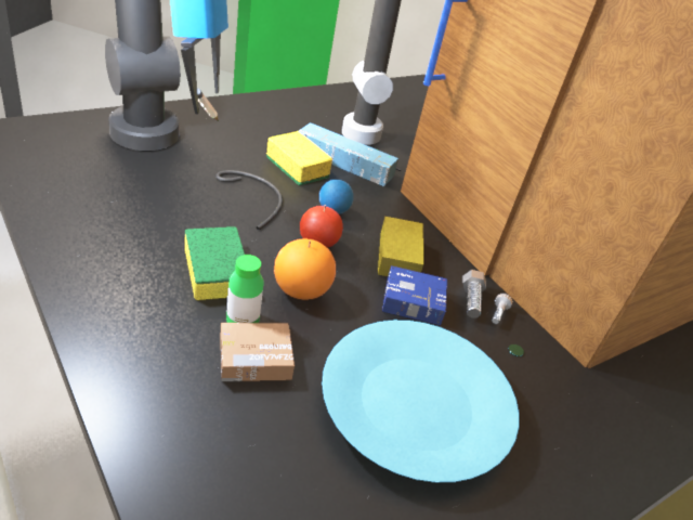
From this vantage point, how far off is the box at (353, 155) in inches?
45.1

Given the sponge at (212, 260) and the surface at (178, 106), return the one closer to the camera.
sponge at (212, 260)

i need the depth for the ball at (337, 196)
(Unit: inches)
40.1

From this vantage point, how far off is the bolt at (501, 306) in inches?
36.3

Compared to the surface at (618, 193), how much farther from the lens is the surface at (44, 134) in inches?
12.5

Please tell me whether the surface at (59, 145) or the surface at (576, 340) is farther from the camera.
surface at (59, 145)

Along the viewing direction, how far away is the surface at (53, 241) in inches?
35.0

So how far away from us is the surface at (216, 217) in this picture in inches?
39.2

